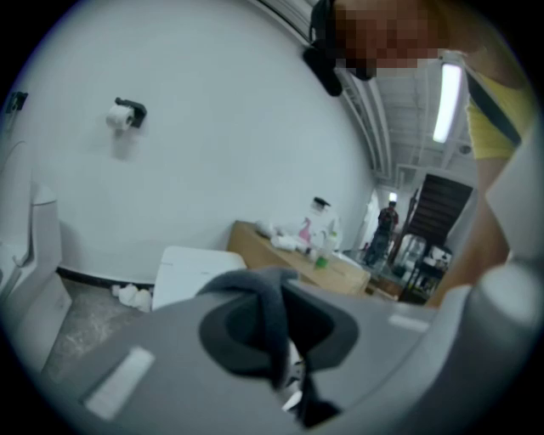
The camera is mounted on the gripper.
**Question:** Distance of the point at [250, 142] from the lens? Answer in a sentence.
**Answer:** The camera is 0.773 m from the point at [250, 142].

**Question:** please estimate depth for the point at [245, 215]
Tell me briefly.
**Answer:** 0.918 m or so.

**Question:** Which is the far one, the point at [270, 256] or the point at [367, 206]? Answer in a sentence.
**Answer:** The point at [367, 206] is the farther one.

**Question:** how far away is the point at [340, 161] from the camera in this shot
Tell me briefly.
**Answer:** 1.525 m from the camera.

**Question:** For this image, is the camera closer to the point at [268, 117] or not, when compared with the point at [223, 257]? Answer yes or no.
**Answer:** no

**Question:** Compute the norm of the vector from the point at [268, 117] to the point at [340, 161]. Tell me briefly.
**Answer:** Straight line: 1.199 m.

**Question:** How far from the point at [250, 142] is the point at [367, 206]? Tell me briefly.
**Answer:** Around 3.560 m.

